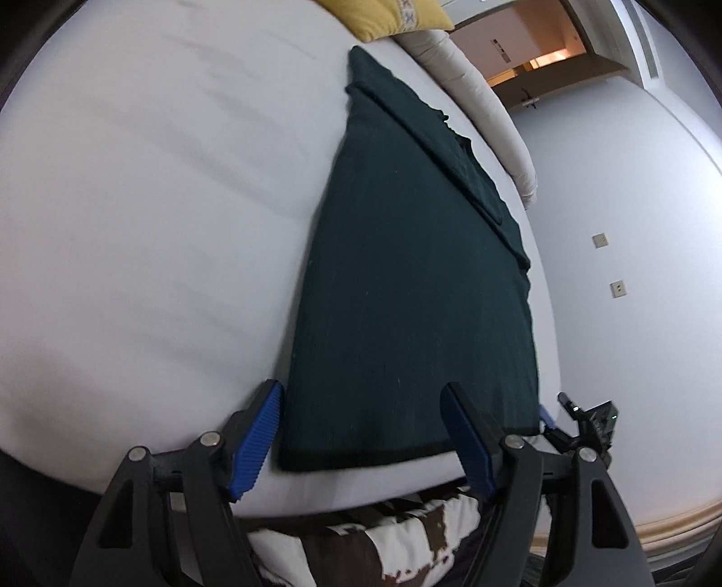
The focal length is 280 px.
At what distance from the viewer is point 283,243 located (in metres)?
0.127

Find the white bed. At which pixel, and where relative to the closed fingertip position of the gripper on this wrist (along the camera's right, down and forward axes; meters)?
(158, 203), offset (-0.081, -0.079, -0.047)

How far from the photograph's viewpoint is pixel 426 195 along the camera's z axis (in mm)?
258

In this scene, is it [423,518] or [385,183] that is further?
[423,518]

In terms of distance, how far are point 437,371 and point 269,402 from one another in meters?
0.137

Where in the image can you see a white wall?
(632, 226)

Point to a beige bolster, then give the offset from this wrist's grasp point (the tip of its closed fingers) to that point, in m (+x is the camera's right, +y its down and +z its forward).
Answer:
(479,104), offset (0.388, -0.717, 0.528)

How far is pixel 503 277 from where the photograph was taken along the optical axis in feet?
1.245

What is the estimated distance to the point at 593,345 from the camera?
1.163m

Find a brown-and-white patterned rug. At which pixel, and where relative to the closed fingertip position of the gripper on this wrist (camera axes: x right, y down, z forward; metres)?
[384, 542], offset (0.023, 0.188, 0.071)

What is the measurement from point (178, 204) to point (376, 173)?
155mm

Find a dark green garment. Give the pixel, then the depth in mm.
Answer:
(406, 280), 195 mm

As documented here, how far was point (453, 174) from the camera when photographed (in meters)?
0.325

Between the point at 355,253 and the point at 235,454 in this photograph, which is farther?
the point at 355,253

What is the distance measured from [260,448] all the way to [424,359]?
0.133 meters

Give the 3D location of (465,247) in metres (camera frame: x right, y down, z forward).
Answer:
(0.121, -0.076, 0.298)

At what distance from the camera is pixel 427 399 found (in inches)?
7.11

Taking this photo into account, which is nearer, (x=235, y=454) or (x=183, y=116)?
(x=235, y=454)

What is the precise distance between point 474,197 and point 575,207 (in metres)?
1.692

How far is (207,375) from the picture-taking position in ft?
0.291

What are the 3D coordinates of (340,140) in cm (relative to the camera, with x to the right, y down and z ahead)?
(-1.6, -13.1, 18.2)

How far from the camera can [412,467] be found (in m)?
0.161
